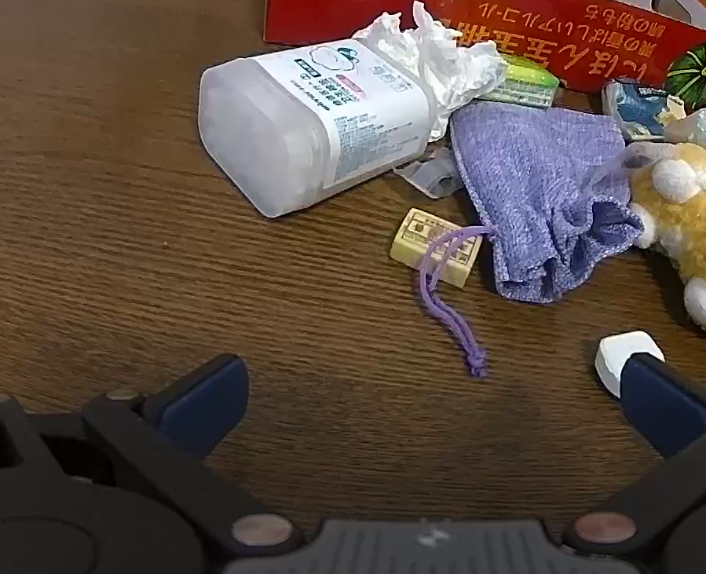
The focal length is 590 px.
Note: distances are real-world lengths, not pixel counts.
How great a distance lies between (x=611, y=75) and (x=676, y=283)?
16.1cm

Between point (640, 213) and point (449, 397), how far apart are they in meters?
0.131

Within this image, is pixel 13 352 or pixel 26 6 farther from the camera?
pixel 26 6

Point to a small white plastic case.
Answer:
(616, 352)

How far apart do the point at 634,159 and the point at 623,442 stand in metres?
0.125

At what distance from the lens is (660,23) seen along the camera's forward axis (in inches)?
11.77

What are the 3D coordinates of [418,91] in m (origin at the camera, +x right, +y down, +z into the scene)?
(0.027, -0.083, 0.238)

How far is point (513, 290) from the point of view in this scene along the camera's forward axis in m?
0.224

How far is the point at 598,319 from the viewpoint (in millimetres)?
229

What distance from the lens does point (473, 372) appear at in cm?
20.3

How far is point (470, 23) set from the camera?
30.6 cm

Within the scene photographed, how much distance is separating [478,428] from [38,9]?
355mm

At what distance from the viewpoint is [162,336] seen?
0.195 metres

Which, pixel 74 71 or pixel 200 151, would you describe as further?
pixel 74 71

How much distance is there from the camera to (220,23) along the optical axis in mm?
329

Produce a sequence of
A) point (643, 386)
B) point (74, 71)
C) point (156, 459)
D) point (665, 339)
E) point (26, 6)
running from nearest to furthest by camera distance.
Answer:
point (156, 459), point (643, 386), point (665, 339), point (74, 71), point (26, 6)

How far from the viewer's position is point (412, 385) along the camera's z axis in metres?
0.199

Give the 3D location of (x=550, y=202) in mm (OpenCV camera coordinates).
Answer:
(79, -33, 225)

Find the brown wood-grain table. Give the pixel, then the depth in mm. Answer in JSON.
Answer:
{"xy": [46, 199], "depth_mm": 222}
